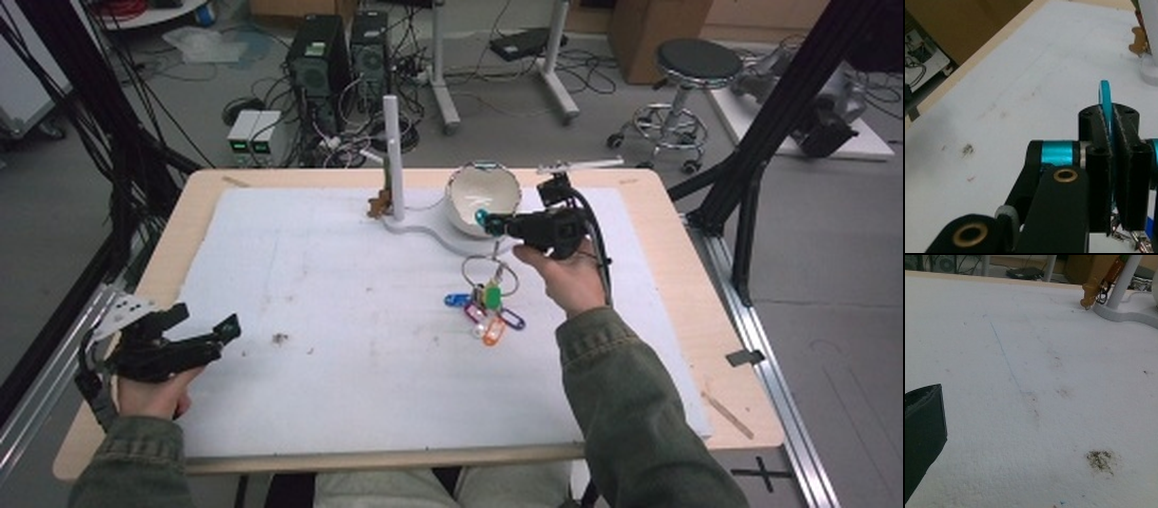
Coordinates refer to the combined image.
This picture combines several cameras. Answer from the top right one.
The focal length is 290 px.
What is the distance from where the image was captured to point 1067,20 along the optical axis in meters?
0.523

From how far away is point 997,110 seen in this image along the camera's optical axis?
0.464 m

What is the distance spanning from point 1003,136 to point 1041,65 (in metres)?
0.141

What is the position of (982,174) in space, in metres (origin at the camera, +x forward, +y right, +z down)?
(0.396, -0.063, 0.063)

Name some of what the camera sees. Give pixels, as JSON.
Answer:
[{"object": "teal key tag", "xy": [1104, 110]}]

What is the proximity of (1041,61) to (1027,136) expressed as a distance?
0.154 m

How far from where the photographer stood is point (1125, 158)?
0.255ft

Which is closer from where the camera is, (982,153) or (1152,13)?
(1152,13)

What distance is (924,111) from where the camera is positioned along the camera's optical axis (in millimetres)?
614

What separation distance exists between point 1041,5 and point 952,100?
0.993 ft

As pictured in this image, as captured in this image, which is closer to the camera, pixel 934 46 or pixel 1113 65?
pixel 1113 65

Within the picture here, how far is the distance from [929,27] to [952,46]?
0.593ft

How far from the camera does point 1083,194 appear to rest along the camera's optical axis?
0.062 metres

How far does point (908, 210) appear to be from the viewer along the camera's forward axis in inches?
16.93

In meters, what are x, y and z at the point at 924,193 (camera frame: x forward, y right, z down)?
(0.434, -0.149, 0.094)

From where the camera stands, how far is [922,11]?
1742mm

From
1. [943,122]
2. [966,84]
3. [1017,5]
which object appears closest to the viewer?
[943,122]

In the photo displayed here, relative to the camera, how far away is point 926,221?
397mm
